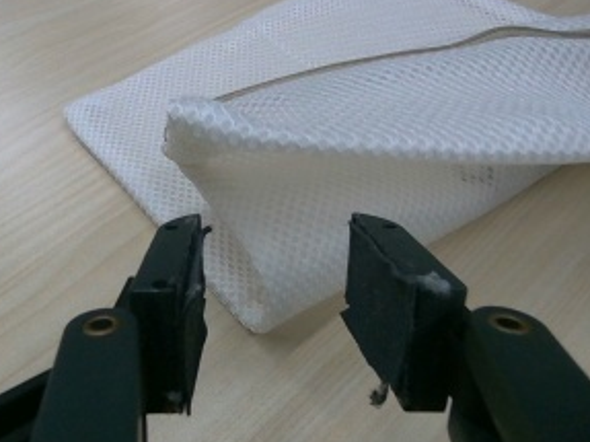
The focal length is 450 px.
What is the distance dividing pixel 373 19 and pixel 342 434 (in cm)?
26.9

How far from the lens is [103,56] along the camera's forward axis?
0.940 ft

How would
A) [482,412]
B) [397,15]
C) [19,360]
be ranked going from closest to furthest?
1. [482,412]
2. [19,360]
3. [397,15]

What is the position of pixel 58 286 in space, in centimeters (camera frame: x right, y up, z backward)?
(-10.4, -2.9, -18.4)

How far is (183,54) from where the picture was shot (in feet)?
0.932

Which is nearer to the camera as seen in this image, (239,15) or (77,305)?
(77,305)

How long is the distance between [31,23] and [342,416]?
0.340 m

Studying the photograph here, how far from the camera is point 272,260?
0.162 metres

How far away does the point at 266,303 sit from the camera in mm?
171

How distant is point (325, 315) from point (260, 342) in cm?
2.9

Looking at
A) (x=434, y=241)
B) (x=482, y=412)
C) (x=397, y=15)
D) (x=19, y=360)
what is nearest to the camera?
(x=482, y=412)

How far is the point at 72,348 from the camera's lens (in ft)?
0.199

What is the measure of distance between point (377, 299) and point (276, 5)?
29.3 centimetres

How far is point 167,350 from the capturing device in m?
0.072

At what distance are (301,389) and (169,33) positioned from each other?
0.254 m

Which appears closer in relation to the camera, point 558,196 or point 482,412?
point 482,412

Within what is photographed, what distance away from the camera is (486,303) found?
7.69 inches

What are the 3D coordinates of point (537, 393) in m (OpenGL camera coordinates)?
(0.029, -0.021, -0.058)

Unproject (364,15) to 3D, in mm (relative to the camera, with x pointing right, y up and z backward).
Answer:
(48, 144, -319)

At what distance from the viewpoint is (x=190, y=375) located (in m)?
0.077

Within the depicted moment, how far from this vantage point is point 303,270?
166 mm

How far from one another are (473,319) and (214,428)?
11.7cm

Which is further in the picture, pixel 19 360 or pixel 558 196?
pixel 558 196
